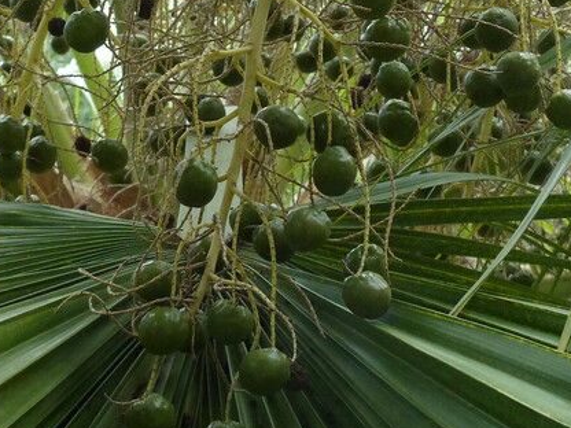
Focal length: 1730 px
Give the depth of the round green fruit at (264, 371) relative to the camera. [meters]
In camera coordinates, the round green fruit at (264, 371) has a depth of 1.074 meters.
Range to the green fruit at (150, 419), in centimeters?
The estimated depth of the green fruit at (150, 419) from the camera is 106.9 centimeters.
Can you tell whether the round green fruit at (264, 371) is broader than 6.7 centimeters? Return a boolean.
false
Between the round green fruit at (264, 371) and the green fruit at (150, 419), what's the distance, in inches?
A straight line from the round green fruit at (264, 371) to the green fruit at (150, 419) would be 3.0 inches long.
